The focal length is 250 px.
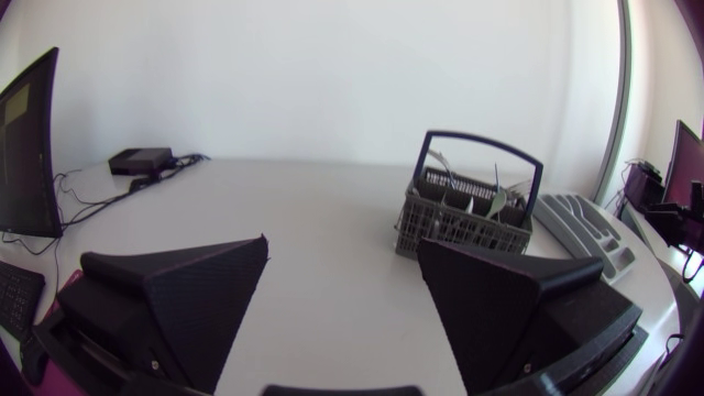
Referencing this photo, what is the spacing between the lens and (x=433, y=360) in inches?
9.20

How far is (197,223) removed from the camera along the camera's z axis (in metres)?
0.450

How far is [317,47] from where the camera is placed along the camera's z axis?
63.6 cm

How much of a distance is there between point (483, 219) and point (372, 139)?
490 mm

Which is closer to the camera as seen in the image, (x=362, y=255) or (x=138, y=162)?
(x=362, y=255)

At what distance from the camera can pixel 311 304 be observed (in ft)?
1.040

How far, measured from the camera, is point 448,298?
76 millimetres

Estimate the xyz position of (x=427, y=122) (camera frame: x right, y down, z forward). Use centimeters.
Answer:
(27.0, -17.9, 74.1)

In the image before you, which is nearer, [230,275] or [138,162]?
[230,275]

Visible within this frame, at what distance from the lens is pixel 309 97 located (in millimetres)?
699

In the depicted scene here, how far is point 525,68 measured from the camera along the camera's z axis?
0.651 m

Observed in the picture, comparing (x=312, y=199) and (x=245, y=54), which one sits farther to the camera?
(x=245, y=54)

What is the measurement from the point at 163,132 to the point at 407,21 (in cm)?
88.5

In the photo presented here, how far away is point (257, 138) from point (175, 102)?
329 millimetres

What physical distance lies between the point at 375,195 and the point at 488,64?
580 millimetres

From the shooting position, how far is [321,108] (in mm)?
715

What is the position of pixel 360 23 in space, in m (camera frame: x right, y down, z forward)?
(0.052, -0.442, 0.608)
